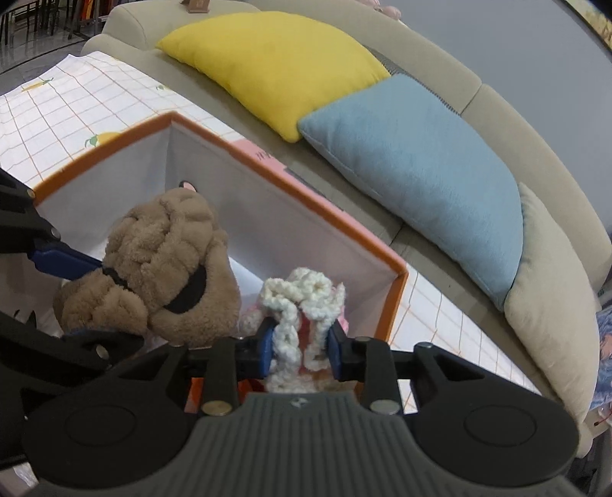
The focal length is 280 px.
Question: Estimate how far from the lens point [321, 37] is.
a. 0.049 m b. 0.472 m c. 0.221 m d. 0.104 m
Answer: b

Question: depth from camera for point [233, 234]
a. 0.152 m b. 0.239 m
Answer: b

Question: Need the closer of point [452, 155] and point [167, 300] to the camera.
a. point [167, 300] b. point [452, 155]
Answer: a

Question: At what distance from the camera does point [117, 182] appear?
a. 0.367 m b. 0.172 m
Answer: b

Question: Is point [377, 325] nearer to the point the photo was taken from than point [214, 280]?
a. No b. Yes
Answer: a

